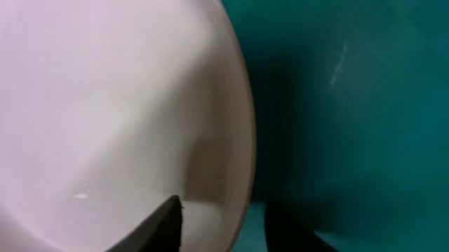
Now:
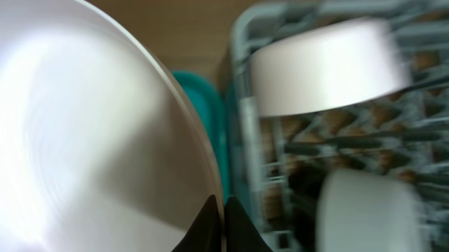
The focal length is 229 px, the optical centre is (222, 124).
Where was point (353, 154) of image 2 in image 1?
out of view
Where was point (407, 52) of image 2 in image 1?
out of view
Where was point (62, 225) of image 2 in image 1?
out of view
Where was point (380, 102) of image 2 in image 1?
out of view
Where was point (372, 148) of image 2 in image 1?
out of view
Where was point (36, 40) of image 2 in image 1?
out of view
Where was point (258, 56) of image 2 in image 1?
out of view
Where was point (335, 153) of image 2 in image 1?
out of view
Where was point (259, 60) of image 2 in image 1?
out of view
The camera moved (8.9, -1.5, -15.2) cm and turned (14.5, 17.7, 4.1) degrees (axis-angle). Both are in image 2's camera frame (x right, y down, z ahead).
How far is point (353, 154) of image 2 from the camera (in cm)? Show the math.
Match in image 1: out of view, so can't triangulate
Estimated depth ≈ 25.5 cm
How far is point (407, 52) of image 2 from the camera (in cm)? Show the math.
Match in image 1: out of view, so can't triangulate
Estimated depth ≈ 26.5 cm
